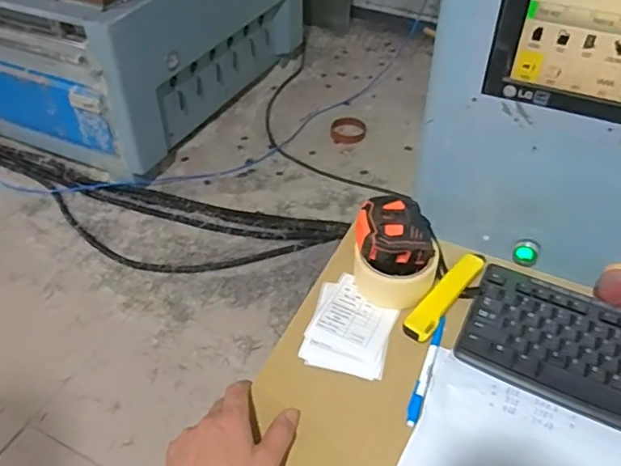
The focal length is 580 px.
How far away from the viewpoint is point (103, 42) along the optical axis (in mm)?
2024

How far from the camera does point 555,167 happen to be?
1.953ft

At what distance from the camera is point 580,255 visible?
25.31 inches

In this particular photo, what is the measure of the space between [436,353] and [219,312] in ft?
4.78

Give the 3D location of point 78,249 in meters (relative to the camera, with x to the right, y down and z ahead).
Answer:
(-0.885, 0.063, 2.209)

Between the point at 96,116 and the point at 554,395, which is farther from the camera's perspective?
the point at 96,116

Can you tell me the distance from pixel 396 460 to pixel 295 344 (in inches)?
6.16

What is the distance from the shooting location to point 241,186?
2463 millimetres

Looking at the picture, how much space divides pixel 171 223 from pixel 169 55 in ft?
2.11

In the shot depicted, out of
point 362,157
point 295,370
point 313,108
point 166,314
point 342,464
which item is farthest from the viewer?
point 313,108

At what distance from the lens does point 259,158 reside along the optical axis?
8.573 ft

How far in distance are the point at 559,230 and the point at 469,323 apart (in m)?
0.15

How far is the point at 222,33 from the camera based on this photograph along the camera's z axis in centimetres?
252.1

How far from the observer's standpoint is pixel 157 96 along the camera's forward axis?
2244mm

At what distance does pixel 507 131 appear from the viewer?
594mm

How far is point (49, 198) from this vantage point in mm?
2431

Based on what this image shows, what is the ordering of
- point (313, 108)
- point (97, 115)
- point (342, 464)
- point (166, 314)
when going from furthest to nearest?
point (313, 108) > point (97, 115) > point (166, 314) > point (342, 464)

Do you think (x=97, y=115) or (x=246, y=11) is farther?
(x=246, y=11)

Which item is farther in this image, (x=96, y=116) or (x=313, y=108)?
(x=313, y=108)

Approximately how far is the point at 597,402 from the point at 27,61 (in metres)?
2.38

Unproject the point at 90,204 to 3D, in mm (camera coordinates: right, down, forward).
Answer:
(-910, -119, 2396)

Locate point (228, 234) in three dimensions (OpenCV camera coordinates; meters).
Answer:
(-0.315, 0.005, 2.217)

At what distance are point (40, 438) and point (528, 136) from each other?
164.6 cm
